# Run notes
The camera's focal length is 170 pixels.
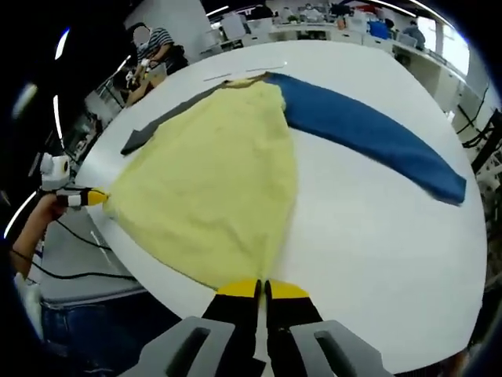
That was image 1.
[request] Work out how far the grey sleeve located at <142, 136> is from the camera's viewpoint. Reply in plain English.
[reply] The camera is 36.2 cm from the grey sleeve located at <142, 136>.
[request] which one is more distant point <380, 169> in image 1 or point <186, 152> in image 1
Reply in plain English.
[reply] The more distant is point <186, 152> in image 1.
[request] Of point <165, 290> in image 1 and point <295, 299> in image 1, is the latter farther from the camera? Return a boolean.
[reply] False
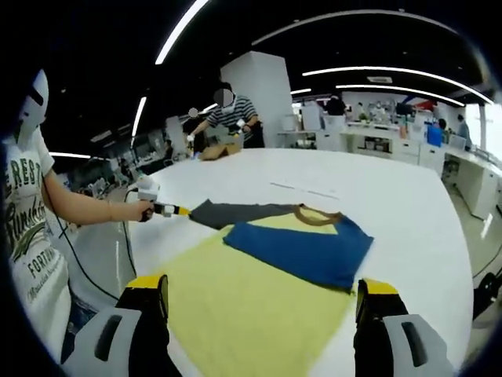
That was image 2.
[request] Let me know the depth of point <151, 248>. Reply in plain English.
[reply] 40.7 cm from the camera.
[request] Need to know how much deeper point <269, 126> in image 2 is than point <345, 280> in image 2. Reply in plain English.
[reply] Around 272.4 cm deeper.
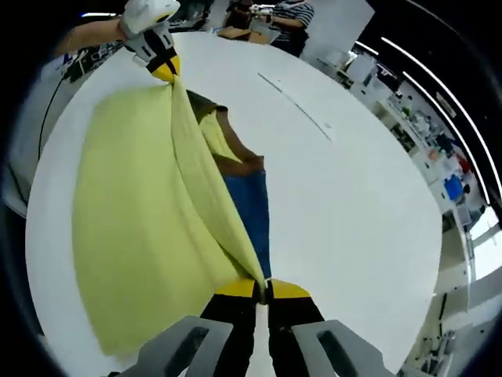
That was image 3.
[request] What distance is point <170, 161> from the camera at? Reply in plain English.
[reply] I'd estimate 13.9 cm.
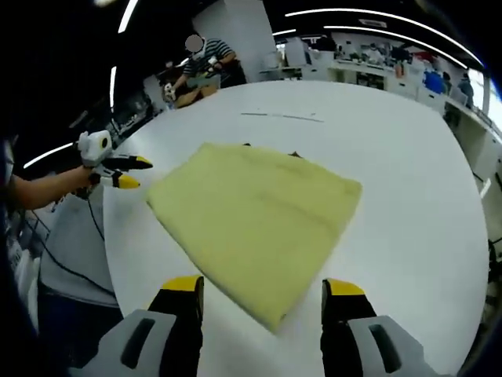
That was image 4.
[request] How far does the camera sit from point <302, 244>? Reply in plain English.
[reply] It's 16.5 cm away.
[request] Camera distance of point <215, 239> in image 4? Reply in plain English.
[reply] 19.8 cm or so.
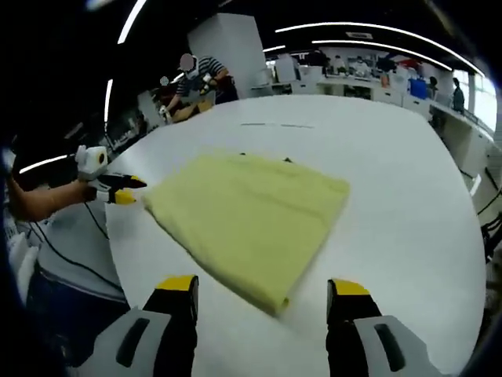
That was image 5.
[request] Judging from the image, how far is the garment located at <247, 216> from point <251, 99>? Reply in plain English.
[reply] Just about 112.4 cm.
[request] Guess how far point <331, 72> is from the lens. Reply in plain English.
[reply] It's about 355.7 cm away.
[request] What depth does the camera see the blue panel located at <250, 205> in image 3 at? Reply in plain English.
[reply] 14.8 cm, roughly.
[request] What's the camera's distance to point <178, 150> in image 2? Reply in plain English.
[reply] Point <178, 150> in image 2 sits about 482.2 cm away.
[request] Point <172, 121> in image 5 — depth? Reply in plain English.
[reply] Roughly 124.6 cm from the viewpoint.
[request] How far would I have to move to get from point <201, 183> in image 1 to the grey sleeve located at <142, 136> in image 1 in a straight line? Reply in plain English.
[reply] 34.8 cm or so.
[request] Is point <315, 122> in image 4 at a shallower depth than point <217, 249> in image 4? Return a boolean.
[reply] False
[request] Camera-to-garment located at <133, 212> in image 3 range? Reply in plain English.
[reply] Roughly 10.7 cm.
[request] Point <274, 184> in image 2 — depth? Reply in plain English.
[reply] The depth is 66.0 cm.
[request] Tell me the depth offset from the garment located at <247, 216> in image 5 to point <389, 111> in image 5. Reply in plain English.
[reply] It's 23.0 cm deeper.
